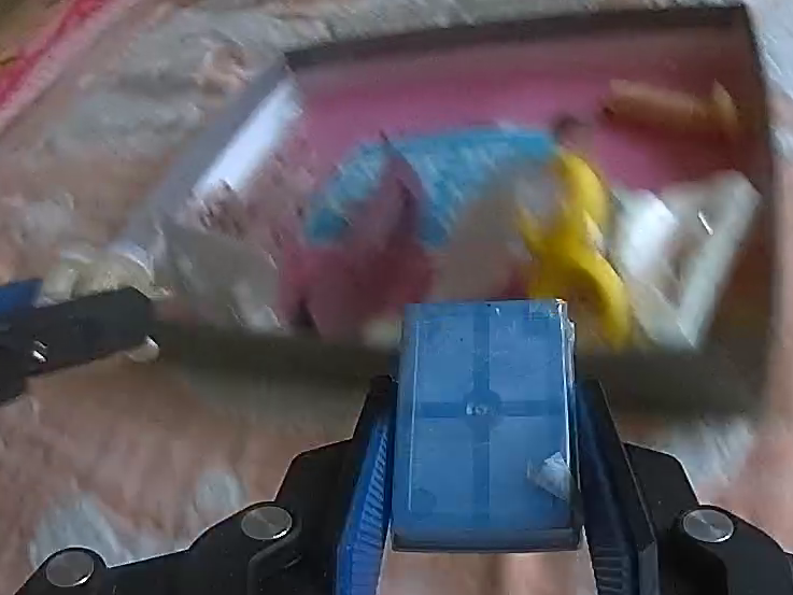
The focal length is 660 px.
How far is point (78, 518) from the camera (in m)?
0.231
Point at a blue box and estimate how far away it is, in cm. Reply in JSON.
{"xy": [483, 422], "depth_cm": 10.1}
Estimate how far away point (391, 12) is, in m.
0.499
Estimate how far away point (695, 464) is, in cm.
19.3
